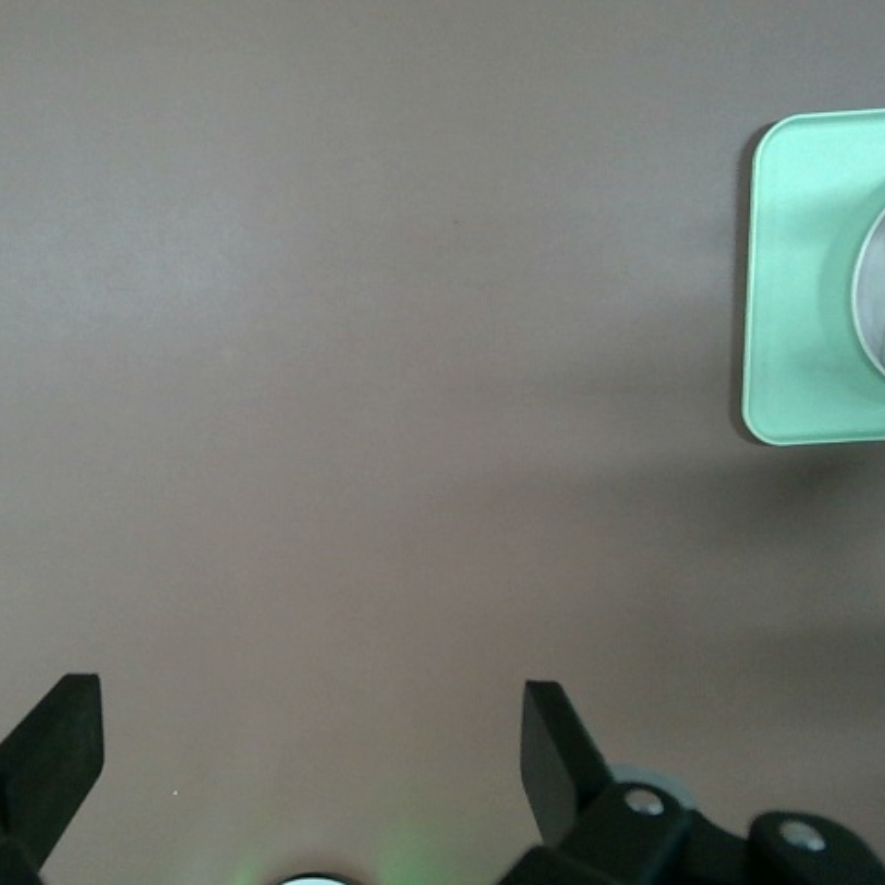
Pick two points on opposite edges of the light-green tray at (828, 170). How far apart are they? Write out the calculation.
Physical span ≈ 26.8 cm
Edges: (842, 113), (842, 441)
Span in pixels = 441 - 113 = 328 px
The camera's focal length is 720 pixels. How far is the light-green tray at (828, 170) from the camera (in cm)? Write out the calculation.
Depth = focal length · physical span / span in pixels = 720 · 26.8 / 328 = 58.8 cm
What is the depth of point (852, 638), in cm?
64.9
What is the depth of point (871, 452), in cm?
61.8
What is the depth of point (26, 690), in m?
0.677
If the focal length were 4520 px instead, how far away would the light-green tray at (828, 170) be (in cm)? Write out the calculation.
Depth = focal length · physical span / span in pixels = 4520 · 26.8 / 328 = 369.3 cm
